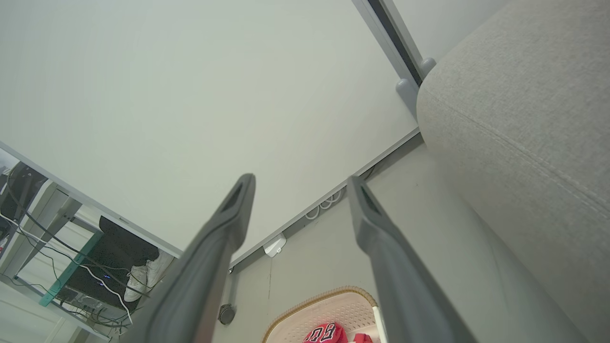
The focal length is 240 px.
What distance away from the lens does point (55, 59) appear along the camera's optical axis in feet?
1.72

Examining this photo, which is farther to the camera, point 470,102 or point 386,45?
point 386,45

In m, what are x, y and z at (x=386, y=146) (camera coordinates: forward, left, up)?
(0.744, -0.265, 0.075)

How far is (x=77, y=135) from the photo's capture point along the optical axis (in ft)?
2.05

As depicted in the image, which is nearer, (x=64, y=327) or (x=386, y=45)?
(x=386, y=45)

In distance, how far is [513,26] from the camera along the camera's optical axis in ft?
0.93

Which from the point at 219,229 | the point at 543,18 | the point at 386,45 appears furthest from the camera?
the point at 386,45

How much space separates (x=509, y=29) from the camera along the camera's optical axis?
0.932 ft

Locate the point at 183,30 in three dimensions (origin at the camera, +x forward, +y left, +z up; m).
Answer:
(0.527, 0.277, 0.322)

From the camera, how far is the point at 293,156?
2.382ft

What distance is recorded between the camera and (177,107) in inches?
24.25

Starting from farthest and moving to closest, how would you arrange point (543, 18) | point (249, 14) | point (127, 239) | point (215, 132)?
point (127, 239), point (215, 132), point (249, 14), point (543, 18)

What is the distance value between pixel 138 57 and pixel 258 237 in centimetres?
67.6

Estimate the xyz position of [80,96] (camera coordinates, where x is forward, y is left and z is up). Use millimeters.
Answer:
(575, 575, 187)

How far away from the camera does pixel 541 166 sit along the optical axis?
189 millimetres

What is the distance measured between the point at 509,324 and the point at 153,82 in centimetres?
89.4

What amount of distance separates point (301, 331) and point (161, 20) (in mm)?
776

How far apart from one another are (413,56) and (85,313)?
2399 mm

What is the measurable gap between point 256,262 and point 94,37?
887 mm

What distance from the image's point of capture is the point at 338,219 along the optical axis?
0.81 m

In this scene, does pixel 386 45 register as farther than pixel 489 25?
Yes

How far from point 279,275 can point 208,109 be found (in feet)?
1.98

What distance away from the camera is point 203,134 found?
0.66 metres
